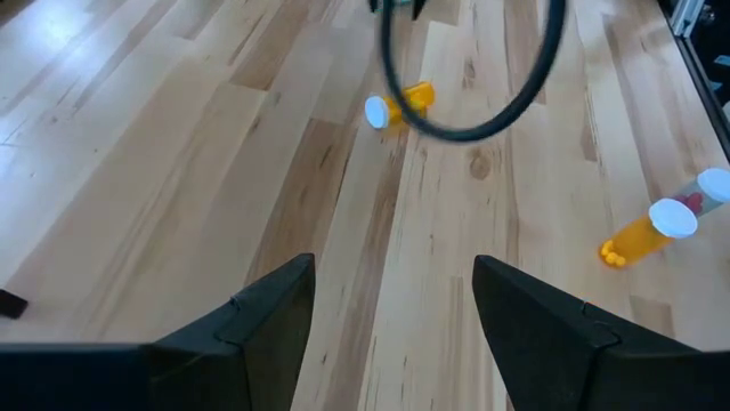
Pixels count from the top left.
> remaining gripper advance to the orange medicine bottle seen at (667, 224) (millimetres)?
about 122 mm
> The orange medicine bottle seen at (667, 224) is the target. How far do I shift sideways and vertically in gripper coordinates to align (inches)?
right by 7.2 in; down by 1.3 in
